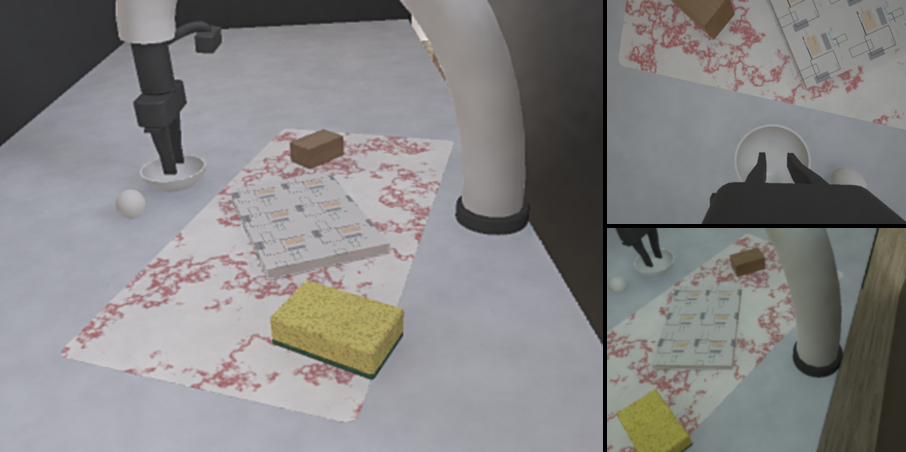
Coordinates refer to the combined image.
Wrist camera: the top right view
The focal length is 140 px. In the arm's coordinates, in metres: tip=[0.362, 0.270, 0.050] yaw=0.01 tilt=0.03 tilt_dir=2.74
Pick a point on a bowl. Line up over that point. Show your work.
Bowl: pixel (774, 151)
Where the gripper would land: (774, 152)
Offset right in the picture ~ 0.000 m
Offset up in the picture ~ 0.001 m
Picture right, in the arm's axes = (cos(yaw), sin(yaw)) = (cos(0.01), sin(0.01)) = (1.000, 0.010)
Picture up, in the arm's axes = (-sin(yaw), cos(yaw)) = (-0.010, 1.000)
Move = offset right * picture right + offset up * picture up = 0.000 * (1.000, 0.010) + 0.001 * (-0.010, 1.000) = (0.000, 0.001) m
Goal = tip + move = (0.362, 0.270) + (0.000, 0.001) = (0.362, 0.271) m
Distance to move = sqrt(0.000**2 + 0.001**2) = 0.001 m
Lined up before the move (within 0.02 m)? 0.001 < 0.02, so yes
